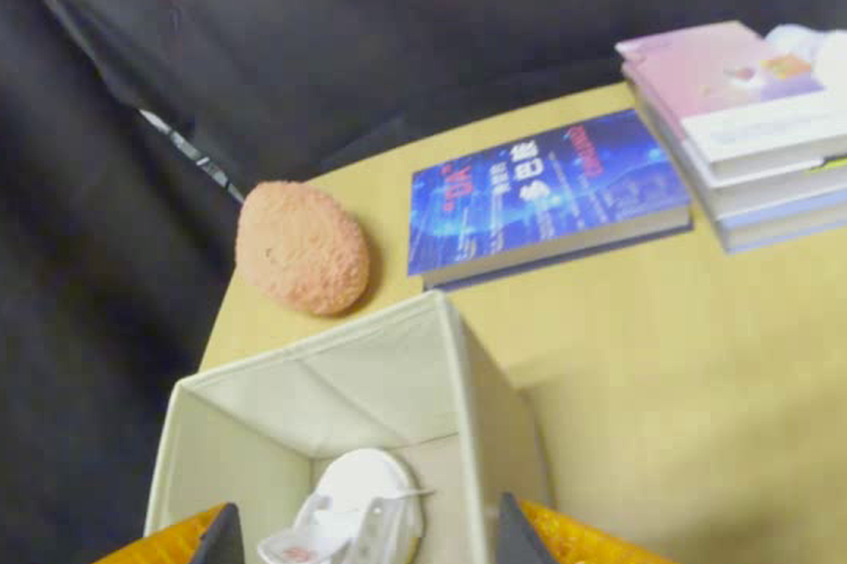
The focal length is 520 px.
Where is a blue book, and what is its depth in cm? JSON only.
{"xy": [539, 192], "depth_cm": 44.7}
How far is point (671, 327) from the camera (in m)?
0.343
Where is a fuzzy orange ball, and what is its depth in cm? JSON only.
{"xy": [302, 247], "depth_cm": 49.4}
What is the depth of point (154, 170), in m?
0.735
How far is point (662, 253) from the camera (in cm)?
38.3
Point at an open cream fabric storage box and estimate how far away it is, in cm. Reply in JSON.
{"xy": [476, 424], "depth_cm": 20.0}
